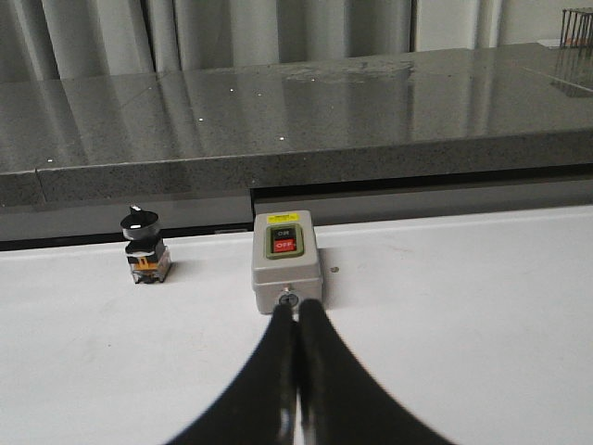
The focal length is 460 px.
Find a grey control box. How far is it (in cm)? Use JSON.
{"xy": [287, 277], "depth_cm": 37.8}
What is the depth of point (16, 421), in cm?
31.7
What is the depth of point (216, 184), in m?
0.496
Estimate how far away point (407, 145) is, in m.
0.481
